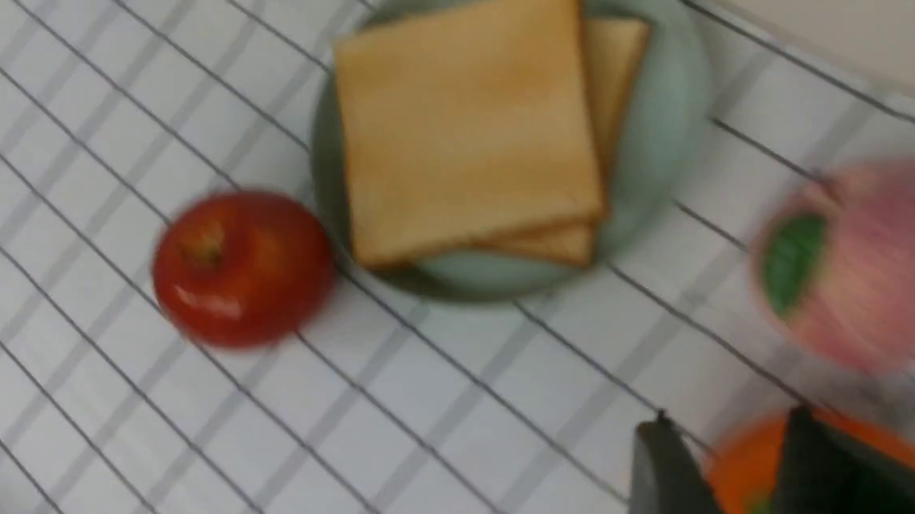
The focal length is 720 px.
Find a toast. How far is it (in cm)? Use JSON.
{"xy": [462, 84], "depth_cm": 33.0}
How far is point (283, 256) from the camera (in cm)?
31.3
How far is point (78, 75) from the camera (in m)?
0.466
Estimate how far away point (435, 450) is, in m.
0.344
